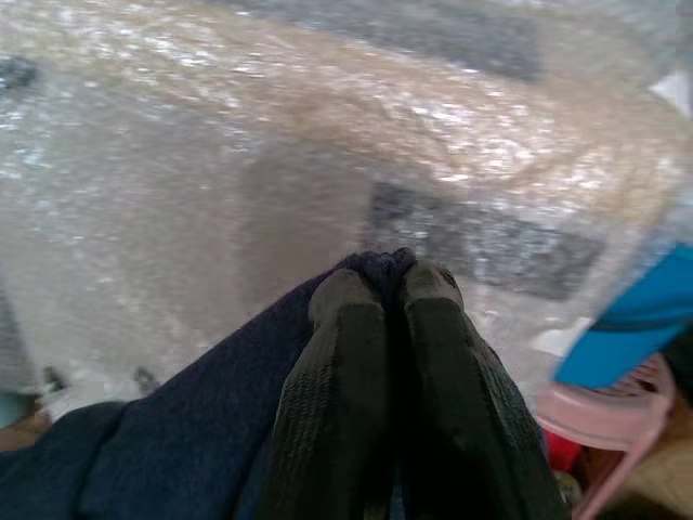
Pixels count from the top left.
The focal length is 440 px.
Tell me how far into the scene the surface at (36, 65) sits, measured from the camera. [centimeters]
I'd say 25.5 cm.

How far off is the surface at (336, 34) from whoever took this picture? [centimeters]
23.9 cm, roughly.

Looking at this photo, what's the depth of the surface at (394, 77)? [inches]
It's 9.3 in away.

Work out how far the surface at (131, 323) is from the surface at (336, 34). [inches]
About 9.8 in apart.

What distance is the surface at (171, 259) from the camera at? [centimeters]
The surface at (171, 259) sits about 29.4 cm away.

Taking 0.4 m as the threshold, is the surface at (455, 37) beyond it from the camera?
Nope.

